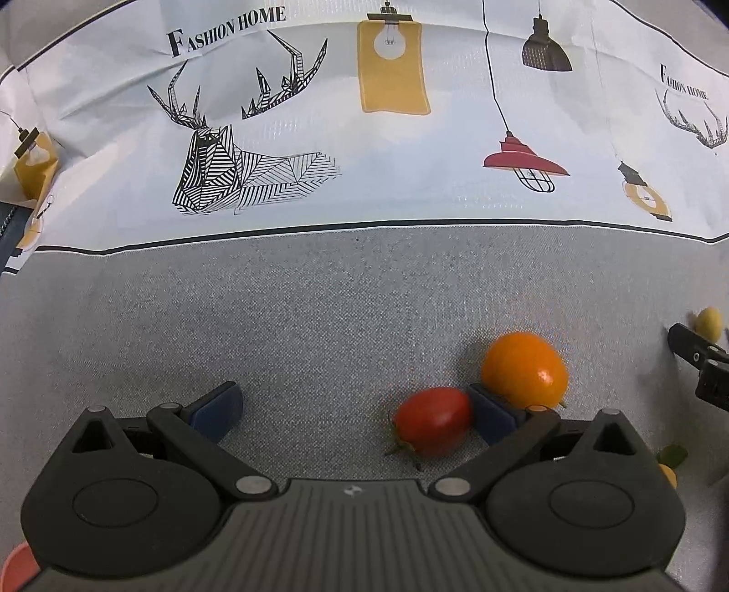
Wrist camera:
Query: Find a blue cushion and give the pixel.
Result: There isn't a blue cushion in this view.
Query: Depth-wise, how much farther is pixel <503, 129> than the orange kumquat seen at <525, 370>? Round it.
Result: 12 centimeters
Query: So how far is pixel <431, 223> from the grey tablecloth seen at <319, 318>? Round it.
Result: 9 centimeters
